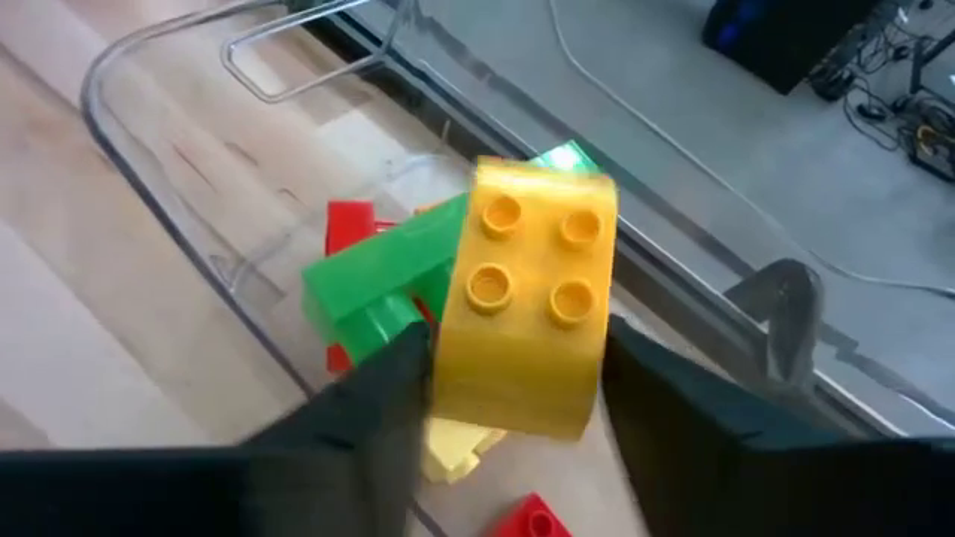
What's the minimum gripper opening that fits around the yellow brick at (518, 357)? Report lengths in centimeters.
3 centimeters wide.
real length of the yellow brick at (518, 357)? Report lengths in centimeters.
I'd say 6 centimeters.
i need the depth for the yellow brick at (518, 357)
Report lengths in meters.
0.10 meters from the camera.
